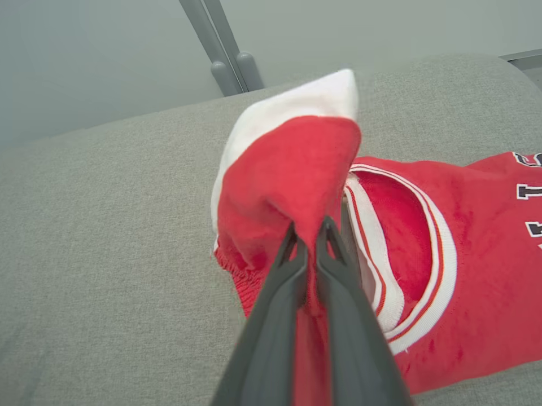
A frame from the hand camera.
> Which of point [413, 192] and point [58, 273] is the camera farther from?
Point [58, 273].
> Distance of point [366, 188] from the lens? Roughly is fine. Say it as you would aloud.
Two hundred forty-nine millimetres.
> Please tell me the depth of point [519, 357] as seen from the camera. Roughly is fine. Say it as you would aloud.
One hundred sixty-eight millimetres.
> How far from the camera would you say point [405, 113] is? Roughly is fine. Say it as you would aloud.
Three hundred three millimetres.
> Does point [510, 174] or point [369, 151] sit farther from the camera?
Point [369, 151].
> So how far is point [58, 273] from point [405, 113]? Roughly is fine. Say it as you would aloud.
Four hundred fifteen millimetres.
